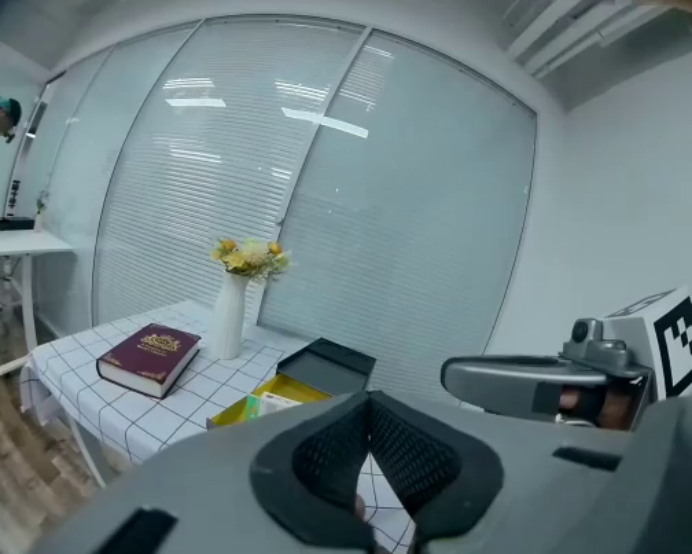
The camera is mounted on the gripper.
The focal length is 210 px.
the surface at x=228, y=228 range from camera: 81.8 cm.
camera-to-surface at x=415, y=250 distance: 84.3 cm.
the surface at x=251, y=195 z distance from camera: 81.4 cm.
closest between the surface at x=360, y=359 and the surface at x=194, y=167: The surface at x=360, y=359.
